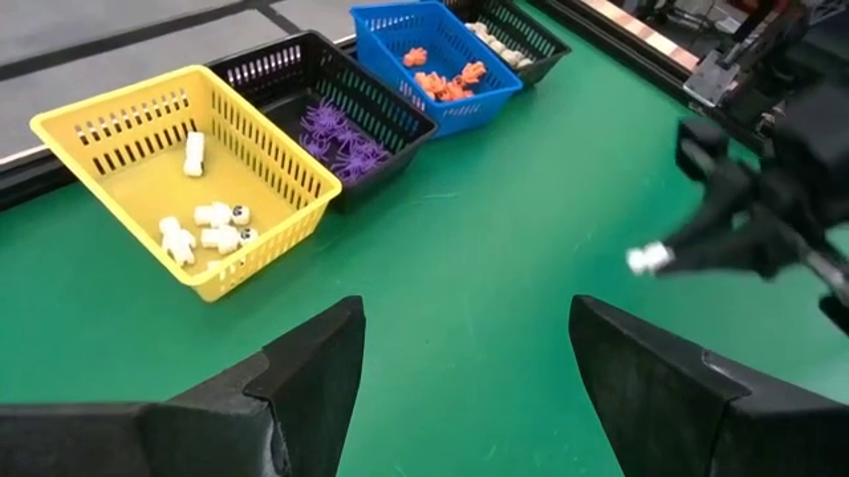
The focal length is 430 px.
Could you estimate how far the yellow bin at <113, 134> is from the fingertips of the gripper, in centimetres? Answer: 28.7 centimetres
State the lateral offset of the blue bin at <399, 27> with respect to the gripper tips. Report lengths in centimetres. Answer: 4.1 centimetres to the left
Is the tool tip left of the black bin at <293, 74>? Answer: no
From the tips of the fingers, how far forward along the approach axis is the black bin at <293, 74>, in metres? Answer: 0.309 metres
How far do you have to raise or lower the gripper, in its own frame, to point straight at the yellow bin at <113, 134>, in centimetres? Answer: 2.8 centimetres up
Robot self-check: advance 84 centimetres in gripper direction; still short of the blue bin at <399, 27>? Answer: no
